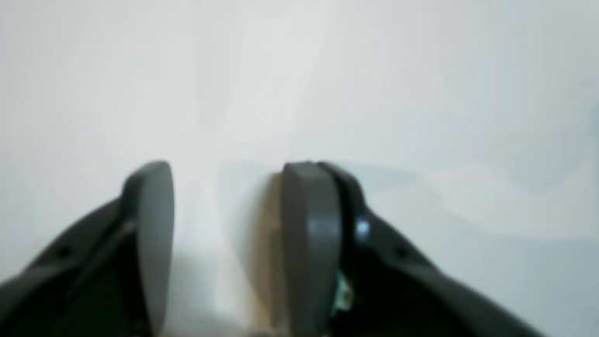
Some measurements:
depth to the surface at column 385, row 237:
92 mm
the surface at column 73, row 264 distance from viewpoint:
73 mm
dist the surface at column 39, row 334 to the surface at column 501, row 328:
72 mm
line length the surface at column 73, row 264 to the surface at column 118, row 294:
16 mm
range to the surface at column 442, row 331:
69 mm
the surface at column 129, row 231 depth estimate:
85 mm
